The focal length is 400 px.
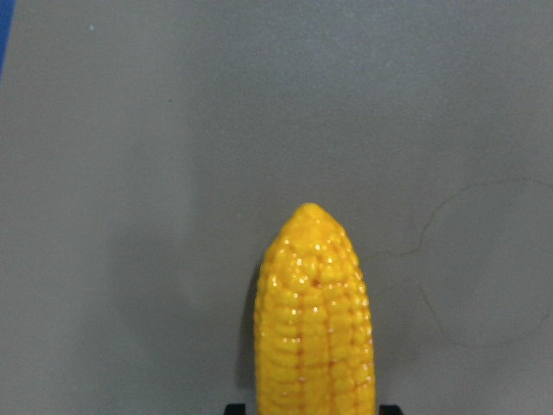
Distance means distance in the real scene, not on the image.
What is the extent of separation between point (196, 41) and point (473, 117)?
4.22 inches

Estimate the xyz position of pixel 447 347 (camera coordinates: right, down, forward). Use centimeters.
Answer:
(7.0, 5.8, 16.3)

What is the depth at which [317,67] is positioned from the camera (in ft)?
0.483

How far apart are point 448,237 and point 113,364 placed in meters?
0.145

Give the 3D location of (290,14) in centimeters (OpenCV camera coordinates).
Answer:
(0.5, -7.0, 14.5)

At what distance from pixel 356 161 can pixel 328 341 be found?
6.7 cm

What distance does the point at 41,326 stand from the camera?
163 millimetres

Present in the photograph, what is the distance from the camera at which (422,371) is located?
6.48 inches

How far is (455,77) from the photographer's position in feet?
0.484

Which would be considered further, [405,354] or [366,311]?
[405,354]

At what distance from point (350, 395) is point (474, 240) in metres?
0.077

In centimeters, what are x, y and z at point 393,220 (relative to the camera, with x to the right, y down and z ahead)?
(4.6, 0.6, 15.5)

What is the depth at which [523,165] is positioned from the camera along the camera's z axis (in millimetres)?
152

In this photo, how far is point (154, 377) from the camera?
0.544 ft

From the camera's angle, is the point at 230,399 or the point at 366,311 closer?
the point at 366,311

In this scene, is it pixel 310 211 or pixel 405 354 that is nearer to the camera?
pixel 310 211

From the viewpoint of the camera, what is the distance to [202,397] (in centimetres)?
16.7

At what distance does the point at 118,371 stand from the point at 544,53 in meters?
0.208

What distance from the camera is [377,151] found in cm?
15.2

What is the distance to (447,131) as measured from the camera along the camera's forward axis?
0.494 ft

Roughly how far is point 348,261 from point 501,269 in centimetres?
7.0
